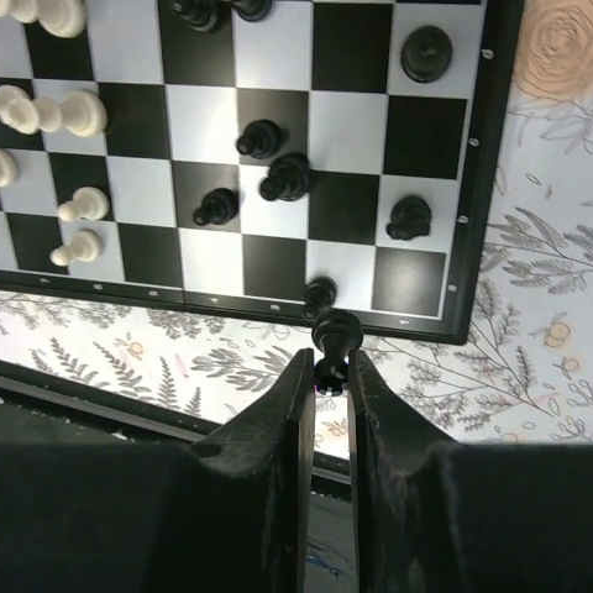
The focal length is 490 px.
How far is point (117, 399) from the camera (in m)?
0.305
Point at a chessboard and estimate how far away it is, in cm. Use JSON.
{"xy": [386, 135], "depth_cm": 19.8}
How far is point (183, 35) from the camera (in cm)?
19.6
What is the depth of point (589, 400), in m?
0.248
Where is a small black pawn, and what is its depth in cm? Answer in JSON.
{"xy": [219, 209], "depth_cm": 21.5}
